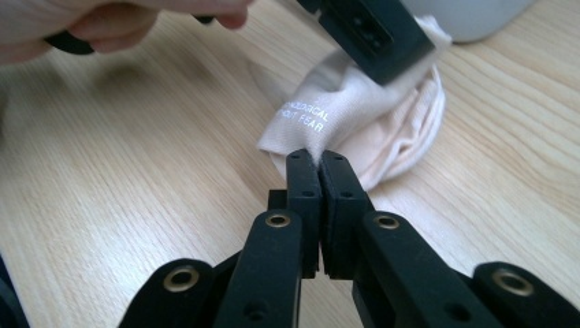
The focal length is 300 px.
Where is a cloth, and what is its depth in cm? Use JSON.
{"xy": [370, 120], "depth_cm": 10.8}
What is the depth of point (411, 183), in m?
0.129
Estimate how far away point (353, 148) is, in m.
0.110
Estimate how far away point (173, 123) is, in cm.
14.7
